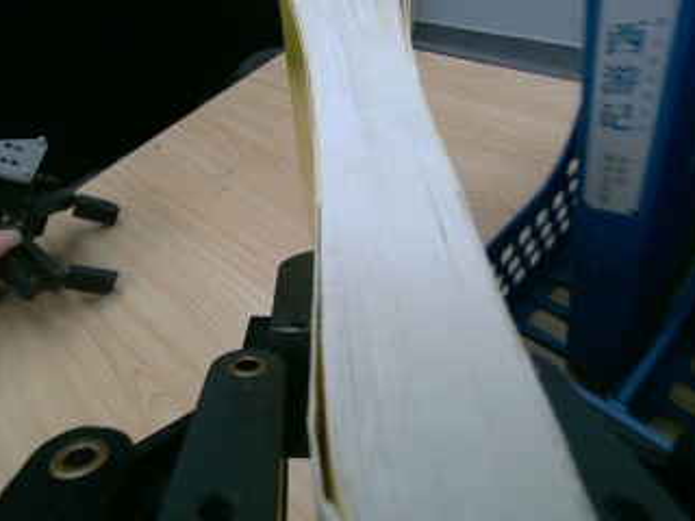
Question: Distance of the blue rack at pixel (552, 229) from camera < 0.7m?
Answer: yes

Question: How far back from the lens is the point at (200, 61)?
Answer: 1.564m

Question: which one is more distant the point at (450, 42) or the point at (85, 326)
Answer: the point at (450, 42)

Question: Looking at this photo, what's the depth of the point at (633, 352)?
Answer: 0.260m

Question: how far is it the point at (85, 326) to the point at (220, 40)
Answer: 1.460m

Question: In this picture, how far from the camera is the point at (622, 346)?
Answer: 0.242m

